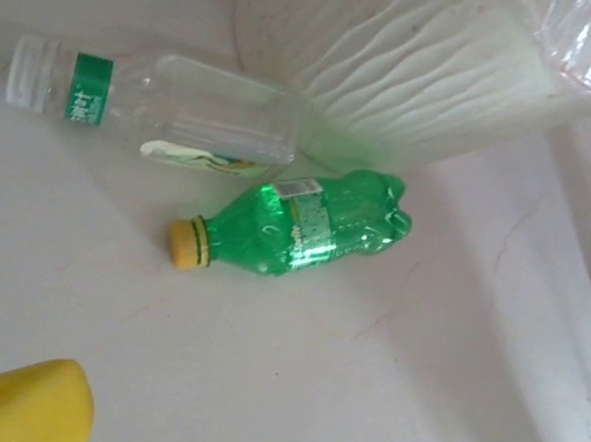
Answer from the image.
<question>In a horizontally flipped copy of this image, which side of the green bottle located at (x=281, y=227) would the yellow cap located at (x=189, y=247) be on, right or left?
[1] left
[2] right</question>
<answer>2</answer>
<question>Once the image is turned upside down by a half-turn rotation, is the yellow cap located at (x=189, y=247) on the left or right of the green bottle located at (x=281, y=227)?
[1] left
[2] right</question>
<answer>2</answer>
